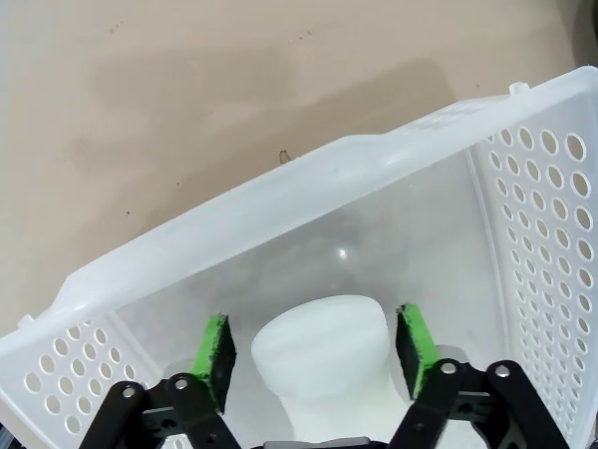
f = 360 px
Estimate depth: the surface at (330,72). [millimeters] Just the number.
125
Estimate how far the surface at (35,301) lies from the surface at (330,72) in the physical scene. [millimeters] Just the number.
183
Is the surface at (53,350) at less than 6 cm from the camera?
No
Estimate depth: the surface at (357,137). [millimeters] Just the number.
76
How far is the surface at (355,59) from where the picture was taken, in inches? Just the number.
4.9
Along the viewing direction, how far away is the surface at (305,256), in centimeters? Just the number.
15.2
